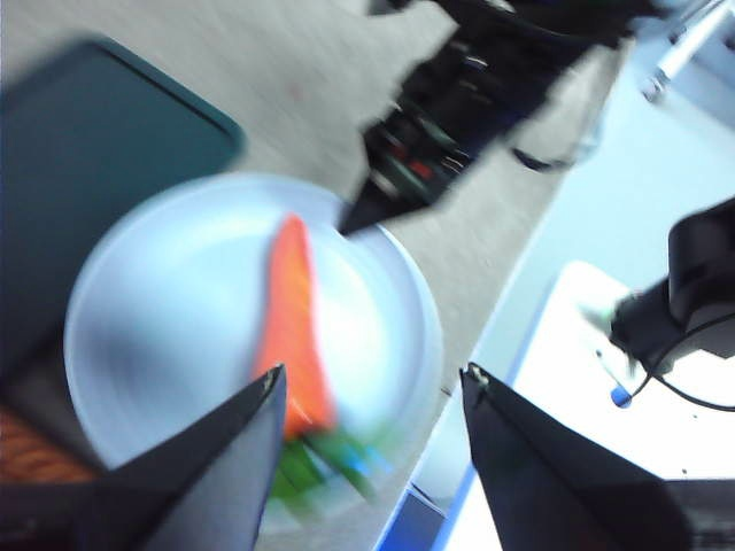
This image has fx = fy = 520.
[request] Work out how far the surface at (129, 232) is from the camera's viewpoint. Answer in inches. Number only.
[reply] 12.9
[request] Along the viewing direction, how far away is the surface at (102, 354) in inches? Number only.
[reply] 11.8
[request] Tell me the distance between the surface at (129, 232) and the surface at (546, 316). Answer in inches. Number only.
[reply] 12.6
[request] Give the depth of the surface at (134, 331) relative to the camera. Answer in inches. Number only.
[reply] 12.7
